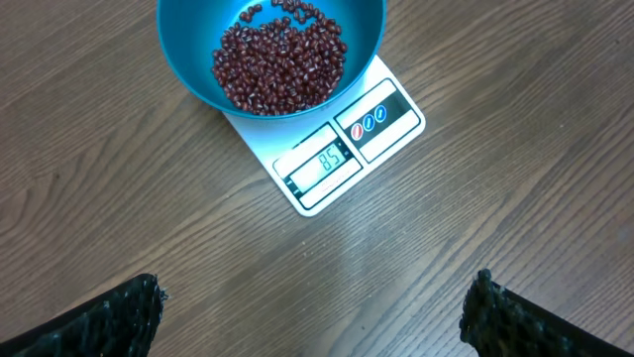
if the hand moves 10 cm straight ahead, does it still fall short of the scale seen at <368, 121>
Reply YES or NO. YES
how far is the scale seen at <368, 121> off the gripper centerline, left or right? Report lengths in cm. right 4.7 cm
